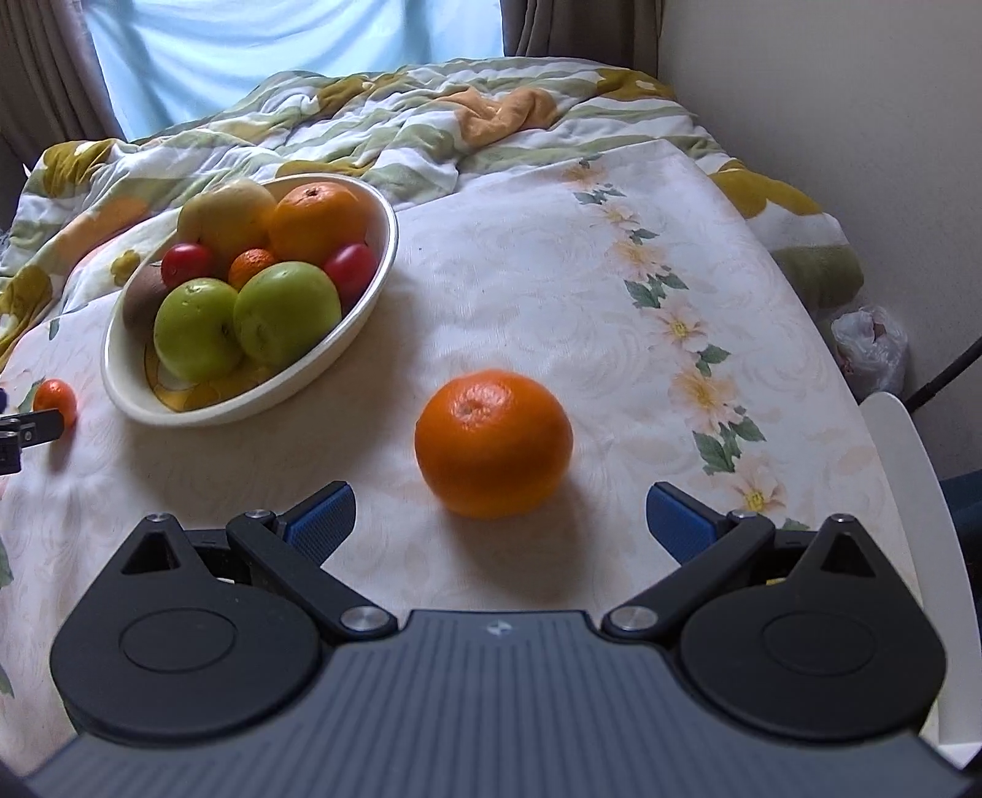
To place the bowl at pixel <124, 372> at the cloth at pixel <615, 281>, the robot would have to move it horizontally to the right in the image.
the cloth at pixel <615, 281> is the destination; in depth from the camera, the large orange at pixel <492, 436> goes farther
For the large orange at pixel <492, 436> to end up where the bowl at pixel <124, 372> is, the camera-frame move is 212 mm to the left, 22 mm up and 46 mm forward.
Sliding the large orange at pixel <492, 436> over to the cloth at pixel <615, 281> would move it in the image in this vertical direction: up.
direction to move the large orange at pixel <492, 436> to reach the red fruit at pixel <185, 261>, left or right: left
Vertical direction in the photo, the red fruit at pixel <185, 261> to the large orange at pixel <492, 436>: down.
